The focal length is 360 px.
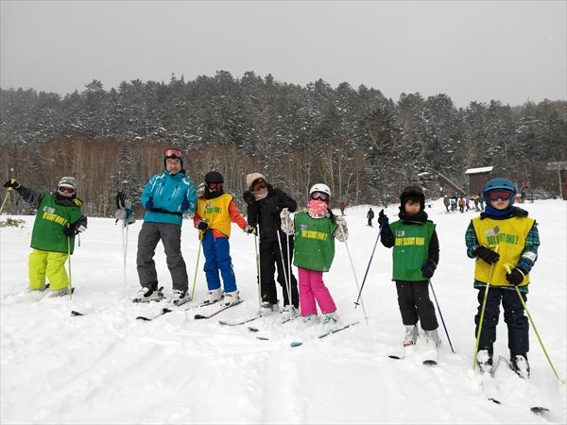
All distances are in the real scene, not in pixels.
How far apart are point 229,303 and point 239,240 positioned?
10.8 metres

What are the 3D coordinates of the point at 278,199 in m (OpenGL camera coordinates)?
(-0.07, 0.17, -4.96)

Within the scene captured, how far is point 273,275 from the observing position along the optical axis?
498cm

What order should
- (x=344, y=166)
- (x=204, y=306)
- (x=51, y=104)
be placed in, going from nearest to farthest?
(x=204, y=306) < (x=344, y=166) < (x=51, y=104)

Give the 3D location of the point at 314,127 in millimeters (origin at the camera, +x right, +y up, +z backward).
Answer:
(4328, 12051, -51250)

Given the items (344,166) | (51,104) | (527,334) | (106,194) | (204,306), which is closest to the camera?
(527,334)

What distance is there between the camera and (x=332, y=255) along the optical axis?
4461 millimetres

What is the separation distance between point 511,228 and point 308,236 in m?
2.12

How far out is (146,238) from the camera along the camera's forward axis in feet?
17.1

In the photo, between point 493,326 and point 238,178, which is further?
point 238,178

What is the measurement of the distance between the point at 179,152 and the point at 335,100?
6110cm

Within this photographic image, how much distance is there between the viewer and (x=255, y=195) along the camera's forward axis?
5.05 meters

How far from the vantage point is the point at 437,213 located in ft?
101

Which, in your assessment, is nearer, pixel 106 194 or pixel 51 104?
pixel 106 194

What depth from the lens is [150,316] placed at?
4.39m

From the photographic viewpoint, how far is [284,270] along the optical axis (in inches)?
190

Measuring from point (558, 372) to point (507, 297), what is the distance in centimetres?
85

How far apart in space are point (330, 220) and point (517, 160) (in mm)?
57392

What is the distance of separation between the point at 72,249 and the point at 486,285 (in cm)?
556

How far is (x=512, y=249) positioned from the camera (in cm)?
335

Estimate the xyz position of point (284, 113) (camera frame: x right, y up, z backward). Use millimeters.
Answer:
(216, 15052, -55438)

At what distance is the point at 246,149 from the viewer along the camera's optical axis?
49156 millimetres

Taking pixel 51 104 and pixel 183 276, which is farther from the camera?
pixel 51 104
